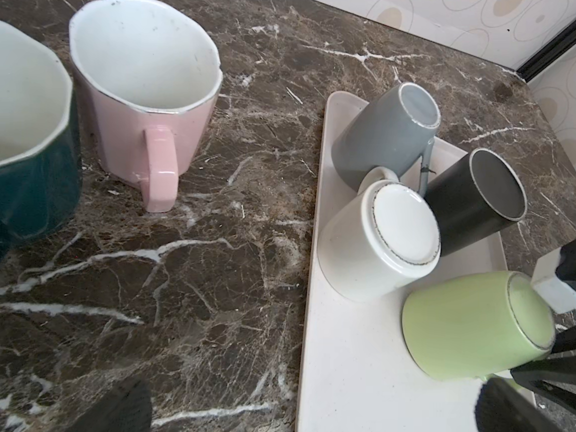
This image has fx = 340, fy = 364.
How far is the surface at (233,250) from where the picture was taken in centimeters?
29.5 centimeters
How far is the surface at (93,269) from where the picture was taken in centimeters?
24.9 centimeters
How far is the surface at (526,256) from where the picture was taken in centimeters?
45.9 centimeters
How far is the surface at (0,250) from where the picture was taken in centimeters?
20.3 centimeters
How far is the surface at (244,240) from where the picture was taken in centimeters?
30.2 centimeters
